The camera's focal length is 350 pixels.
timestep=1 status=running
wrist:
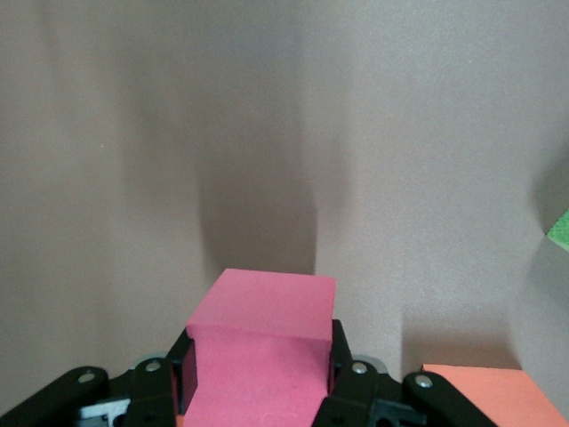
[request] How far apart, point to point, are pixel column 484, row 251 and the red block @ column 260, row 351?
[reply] 15.6 cm
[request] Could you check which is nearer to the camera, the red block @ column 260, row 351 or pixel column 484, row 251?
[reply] the red block @ column 260, row 351
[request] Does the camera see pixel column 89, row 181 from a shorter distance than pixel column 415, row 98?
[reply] nope
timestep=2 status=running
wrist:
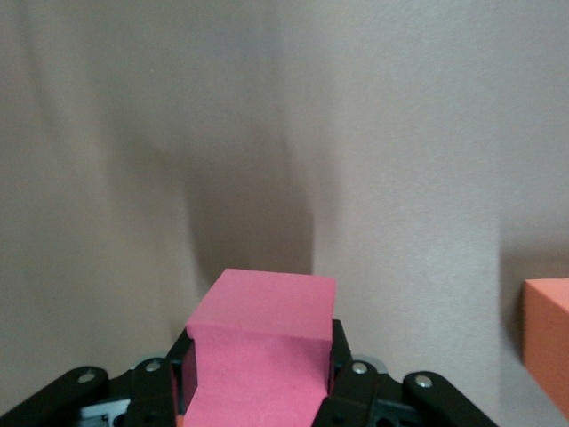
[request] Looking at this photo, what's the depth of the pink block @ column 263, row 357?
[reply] 13.3 cm
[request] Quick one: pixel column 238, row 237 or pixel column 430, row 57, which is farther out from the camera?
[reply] pixel column 238, row 237
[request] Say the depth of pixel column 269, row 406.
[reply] 13.7 cm
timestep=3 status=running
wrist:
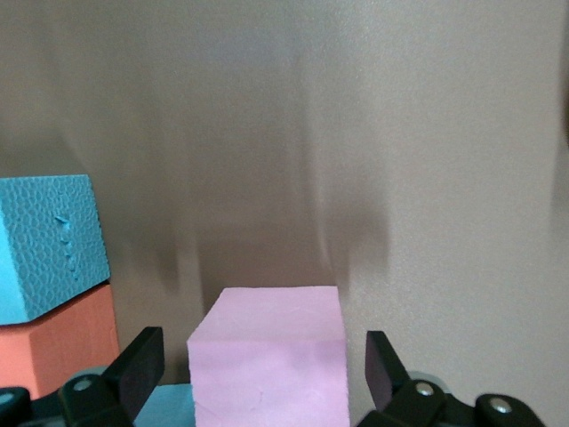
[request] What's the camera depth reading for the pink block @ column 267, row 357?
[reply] 12.9 cm
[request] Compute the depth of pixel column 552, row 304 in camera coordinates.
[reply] 18.1 cm
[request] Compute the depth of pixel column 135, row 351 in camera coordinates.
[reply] 12.8 cm
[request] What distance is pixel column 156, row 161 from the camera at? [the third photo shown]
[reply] 18.3 cm
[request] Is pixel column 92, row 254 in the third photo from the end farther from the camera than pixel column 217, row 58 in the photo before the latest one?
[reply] yep
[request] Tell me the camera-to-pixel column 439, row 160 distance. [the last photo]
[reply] 17.3 cm
